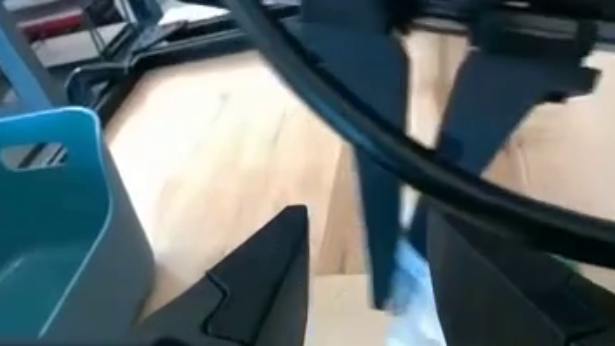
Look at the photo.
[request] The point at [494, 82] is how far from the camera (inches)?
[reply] About 5.0 in.
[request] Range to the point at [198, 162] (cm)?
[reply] It's 49.8 cm away.
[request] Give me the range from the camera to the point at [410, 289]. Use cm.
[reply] I'd say 15.2 cm.
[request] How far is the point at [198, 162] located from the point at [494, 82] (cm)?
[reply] It comes to 39.6 cm.
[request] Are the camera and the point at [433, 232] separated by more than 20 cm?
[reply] No
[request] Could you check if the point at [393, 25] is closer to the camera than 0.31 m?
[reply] Yes
